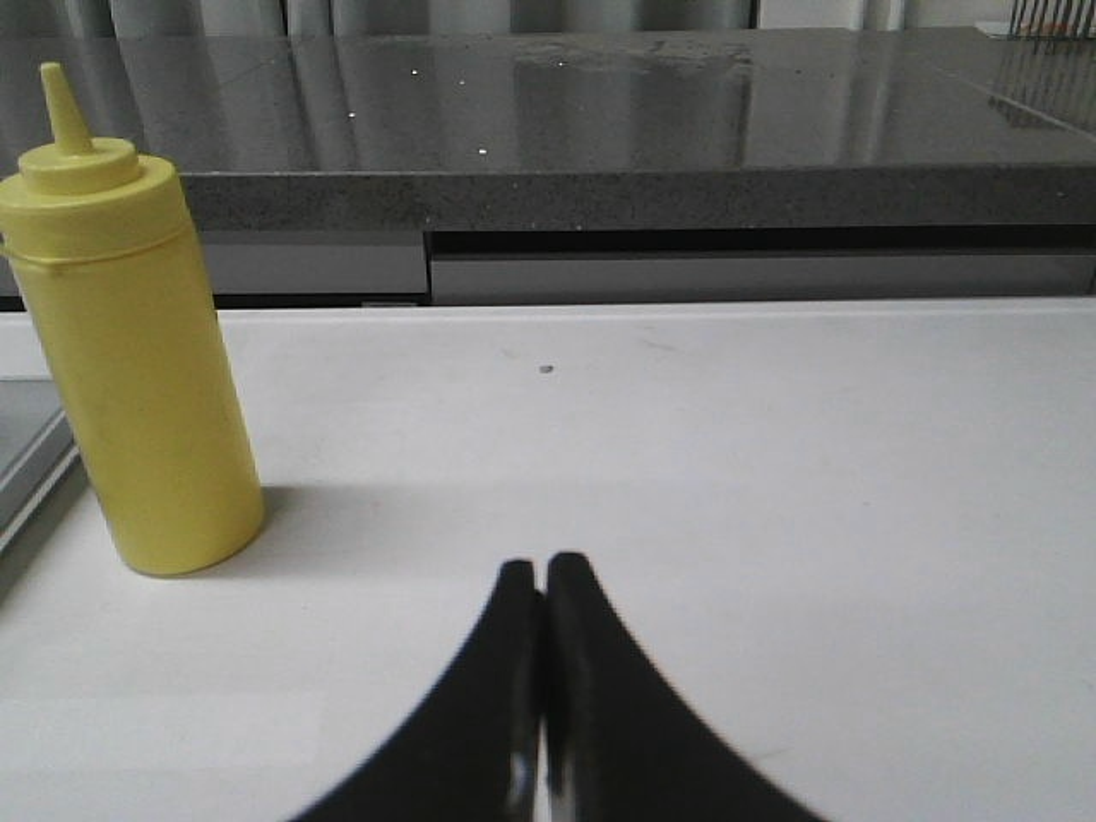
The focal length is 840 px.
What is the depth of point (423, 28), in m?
1.064
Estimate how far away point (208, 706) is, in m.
0.299
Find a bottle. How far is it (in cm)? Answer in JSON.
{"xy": [132, 351], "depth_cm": 30.1}
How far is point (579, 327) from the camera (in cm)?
55.5
